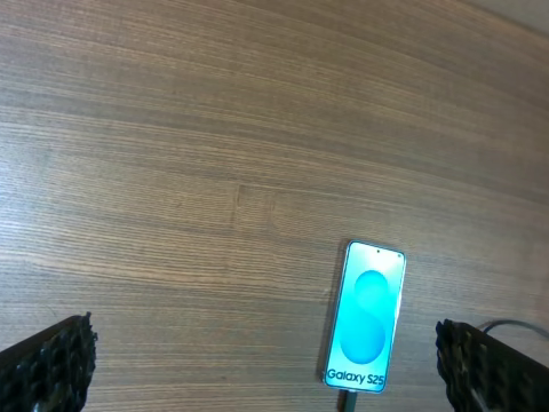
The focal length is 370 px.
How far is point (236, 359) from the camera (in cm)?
34.6
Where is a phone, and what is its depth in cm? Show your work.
Position in the image: (373, 269)
Opposite edges: (353, 389), (378, 246)
Span in pixels = √((378 − 353)² + (389 − 246)²) = 145 px
Actual span ≈ 14.7 cm
Distance = focal length × actual span ÷ span in pixels = 370 × 14.7 ÷ 145 = 37.5 cm
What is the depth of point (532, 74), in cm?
50.0
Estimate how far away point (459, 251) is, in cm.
43.5
